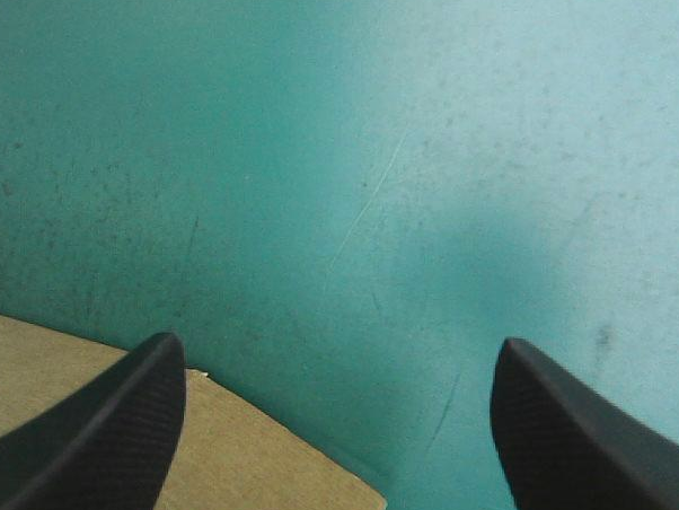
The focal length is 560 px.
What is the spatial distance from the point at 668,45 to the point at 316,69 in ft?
0.48

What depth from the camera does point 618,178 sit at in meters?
0.23

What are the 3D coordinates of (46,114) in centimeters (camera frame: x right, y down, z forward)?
(-16.0, -7.7, 30.3)

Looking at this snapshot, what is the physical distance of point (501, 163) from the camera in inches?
9.45

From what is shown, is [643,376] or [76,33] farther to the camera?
[76,33]

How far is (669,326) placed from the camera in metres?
0.23

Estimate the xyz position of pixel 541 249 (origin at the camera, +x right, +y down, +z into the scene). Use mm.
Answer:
(86, -2, 238)

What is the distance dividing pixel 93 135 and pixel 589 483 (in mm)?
288

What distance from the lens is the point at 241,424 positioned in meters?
0.27

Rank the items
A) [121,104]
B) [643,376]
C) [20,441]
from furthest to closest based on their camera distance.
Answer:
[121,104], [643,376], [20,441]

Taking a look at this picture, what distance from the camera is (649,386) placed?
0.758ft

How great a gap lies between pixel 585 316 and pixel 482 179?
0.07 metres

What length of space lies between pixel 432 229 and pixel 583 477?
17.1 centimetres

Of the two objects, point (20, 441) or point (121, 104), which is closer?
point (20, 441)

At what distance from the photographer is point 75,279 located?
30.5 centimetres

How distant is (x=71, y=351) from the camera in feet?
0.95

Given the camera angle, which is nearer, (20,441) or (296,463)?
(20,441)

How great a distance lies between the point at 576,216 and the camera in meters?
0.23

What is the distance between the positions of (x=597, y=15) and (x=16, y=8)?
0.975 feet

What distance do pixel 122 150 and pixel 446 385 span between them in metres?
0.20

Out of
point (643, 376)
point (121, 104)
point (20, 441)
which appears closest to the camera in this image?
point (20, 441)

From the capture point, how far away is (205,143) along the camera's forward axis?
0.28 meters

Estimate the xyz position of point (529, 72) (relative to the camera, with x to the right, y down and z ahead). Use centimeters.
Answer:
(8.0, -7.7, 23.4)
